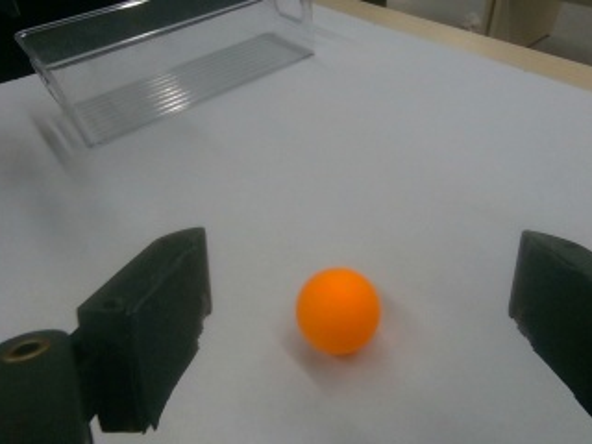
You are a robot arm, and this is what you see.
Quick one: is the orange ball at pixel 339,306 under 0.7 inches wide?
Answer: No
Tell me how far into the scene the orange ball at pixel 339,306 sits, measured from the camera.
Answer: Maybe 7.0 inches.
